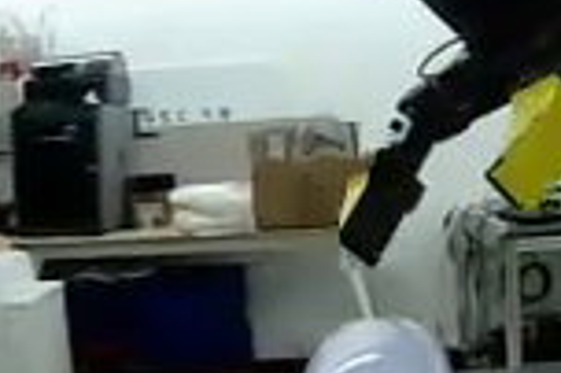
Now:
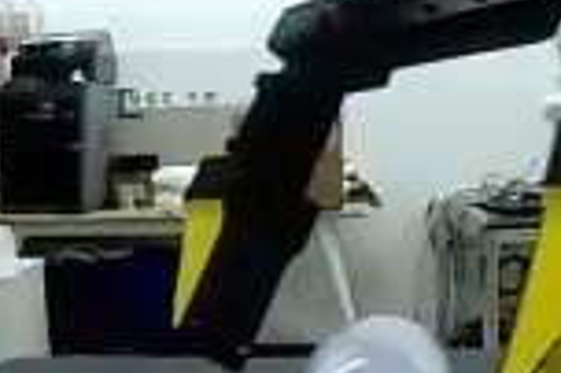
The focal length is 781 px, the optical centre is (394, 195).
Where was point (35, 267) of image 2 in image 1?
[55, 290]
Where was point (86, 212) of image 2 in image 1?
[105, 233]
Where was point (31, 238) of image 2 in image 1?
[50, 261]
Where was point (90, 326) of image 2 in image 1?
[113, 347]
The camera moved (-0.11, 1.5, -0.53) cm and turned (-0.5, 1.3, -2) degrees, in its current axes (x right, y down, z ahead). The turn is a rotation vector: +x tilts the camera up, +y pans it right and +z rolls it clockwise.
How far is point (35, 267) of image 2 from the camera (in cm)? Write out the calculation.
Same point in image 1: (55, 290)
Lens distortion: too large to triangulate
Estimated depth ≈ 218.0 cm
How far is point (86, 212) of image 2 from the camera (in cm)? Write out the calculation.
Same point in image 1: (105, 233)
Lens distortion: too large to triangulate
Estimated depth ≈ 260.0 cm
